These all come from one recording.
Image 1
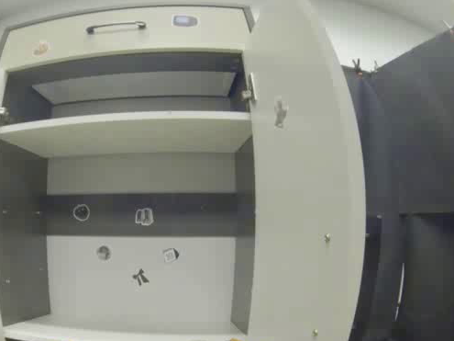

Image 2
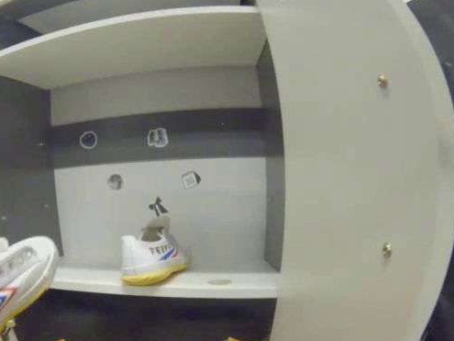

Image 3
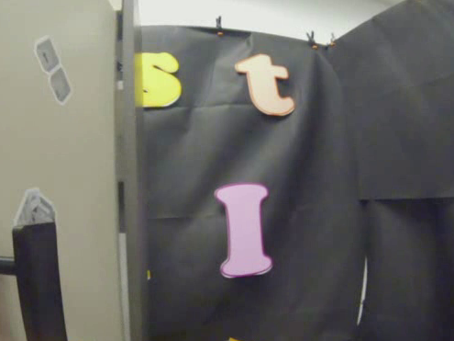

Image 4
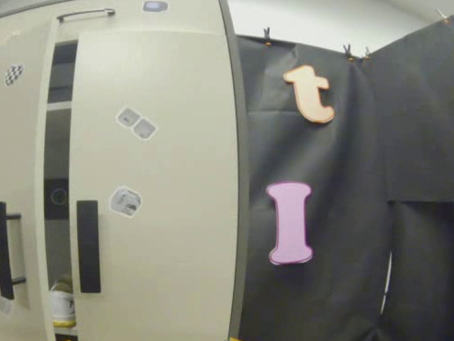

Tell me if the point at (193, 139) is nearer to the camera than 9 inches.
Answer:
No
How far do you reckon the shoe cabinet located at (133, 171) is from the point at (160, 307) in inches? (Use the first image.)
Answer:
Looks like 15.6 inches.
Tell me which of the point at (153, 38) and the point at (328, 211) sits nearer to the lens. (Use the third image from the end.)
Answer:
The point at (328, 211), by the look of it.
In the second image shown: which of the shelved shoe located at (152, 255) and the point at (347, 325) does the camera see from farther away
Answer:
It would be the shelved shoe located at (152, 255).
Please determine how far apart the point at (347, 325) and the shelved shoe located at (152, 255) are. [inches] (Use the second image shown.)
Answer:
It comes to 11.0 inches.
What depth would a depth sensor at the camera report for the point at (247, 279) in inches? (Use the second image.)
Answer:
The camera is 16.2 inches from the point at (247, 279).
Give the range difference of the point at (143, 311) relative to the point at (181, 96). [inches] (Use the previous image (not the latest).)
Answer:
Just about -25.0 inches.
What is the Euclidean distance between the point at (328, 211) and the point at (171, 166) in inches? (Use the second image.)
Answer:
Somewhere around 16.9 inches.
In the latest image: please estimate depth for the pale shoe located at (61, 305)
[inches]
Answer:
Depth: 15.3 inches.
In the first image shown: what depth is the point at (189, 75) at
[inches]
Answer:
Depth: 25.4 inches.
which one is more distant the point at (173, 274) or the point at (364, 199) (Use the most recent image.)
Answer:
The point at (364, 199) is further away.
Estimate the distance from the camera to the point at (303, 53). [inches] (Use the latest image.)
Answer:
I'd estimate 45.8 inches.
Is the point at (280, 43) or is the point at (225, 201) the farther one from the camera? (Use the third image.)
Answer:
That would be the point at (280, 43).
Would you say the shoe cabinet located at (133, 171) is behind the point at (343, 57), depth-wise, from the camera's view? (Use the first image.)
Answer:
No
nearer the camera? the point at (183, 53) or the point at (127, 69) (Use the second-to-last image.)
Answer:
Going with the point at (127, 69).
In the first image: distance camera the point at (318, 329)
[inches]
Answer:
About 8.8 inches from the camera.
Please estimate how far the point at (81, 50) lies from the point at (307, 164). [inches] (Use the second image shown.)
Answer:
Estimated: 17.0 inches.
